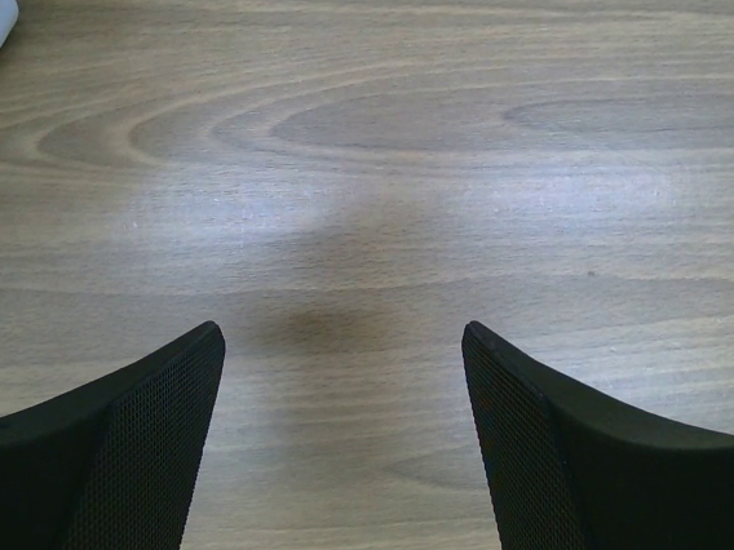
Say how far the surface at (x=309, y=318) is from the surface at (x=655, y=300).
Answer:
The distance separating the surface at (x=309, y=318) and the surface at (x=655, y=300) is roughly 14.9 centimeters.
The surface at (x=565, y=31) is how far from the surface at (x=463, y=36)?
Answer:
Measured in 3D, the distance from the surface at (x=463, y=36) to the surface at (x=565, y=31) is 4.3 centimeters.
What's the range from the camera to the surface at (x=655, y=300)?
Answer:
The distance between the camera and the surface at (x=655, y=300) comes out to 21.9 centimeters.
